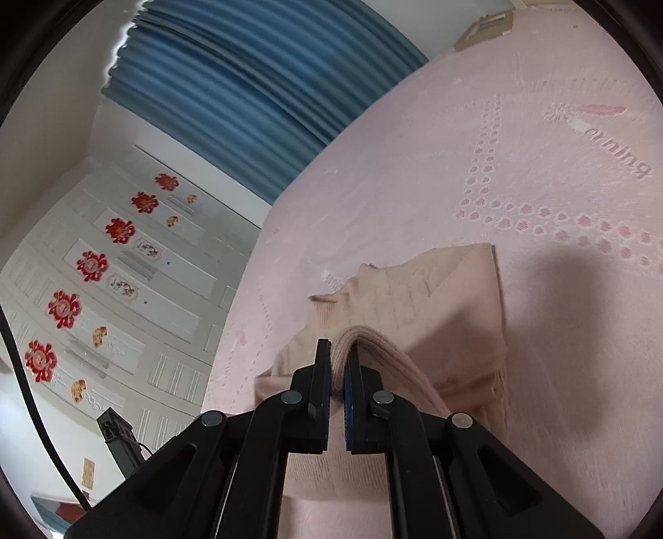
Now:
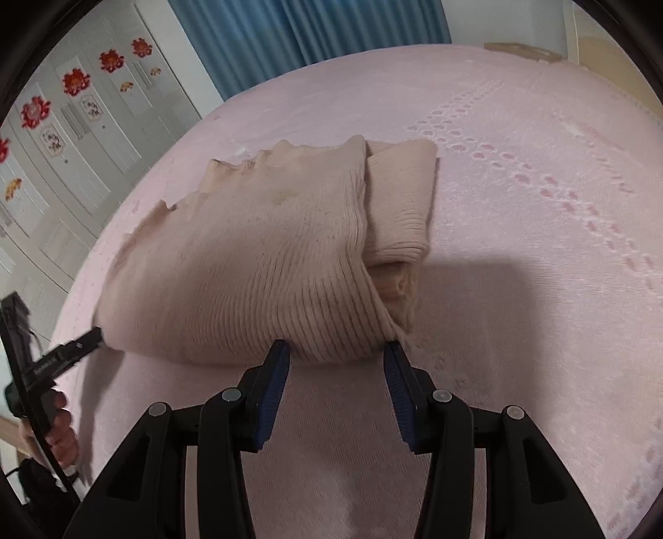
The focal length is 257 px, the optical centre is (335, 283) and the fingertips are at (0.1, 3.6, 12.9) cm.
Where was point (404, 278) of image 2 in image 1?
[497, 382]
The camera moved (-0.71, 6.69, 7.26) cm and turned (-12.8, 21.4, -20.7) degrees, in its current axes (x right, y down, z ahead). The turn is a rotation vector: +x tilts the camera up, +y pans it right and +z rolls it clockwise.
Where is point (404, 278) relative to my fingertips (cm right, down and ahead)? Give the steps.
Same point in image 1: (497, 382)
Lens distortion: too large to triangulate
Estimated depth ≈ 14.2 cm
Right of the camera = (x - centre x) * depth / focal length = (404 - 335) * 14.2 / 257 = 3.8 cm
Down from the camera = (y - centre y) * depth / focal length = (278 - 283) * 14.2 / 257 = -0.3 cm
From the fingertips = (right, down, depth) - fingertips = (3.8, -0.3, 14.2) - (0.1, 3.6, 12.9) = (3.7, -3.9, 1.3) cm
Between the fingers? no
